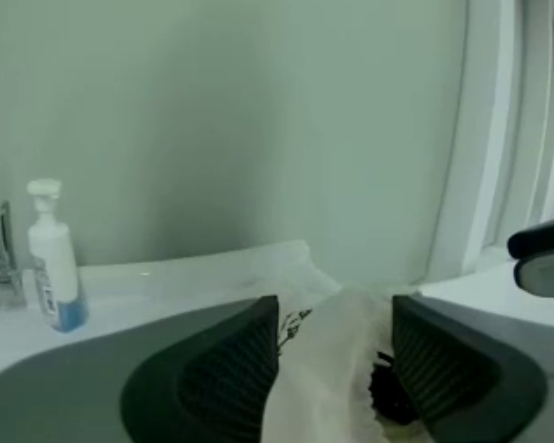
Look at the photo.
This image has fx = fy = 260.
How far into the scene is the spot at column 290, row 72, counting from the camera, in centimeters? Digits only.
53.9

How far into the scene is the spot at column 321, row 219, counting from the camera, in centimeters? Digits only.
72.0

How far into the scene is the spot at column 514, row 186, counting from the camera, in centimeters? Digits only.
145.5

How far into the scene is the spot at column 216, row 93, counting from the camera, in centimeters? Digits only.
49.3

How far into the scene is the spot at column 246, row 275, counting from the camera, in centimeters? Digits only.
46.9

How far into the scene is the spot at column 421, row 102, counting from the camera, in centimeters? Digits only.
76.9

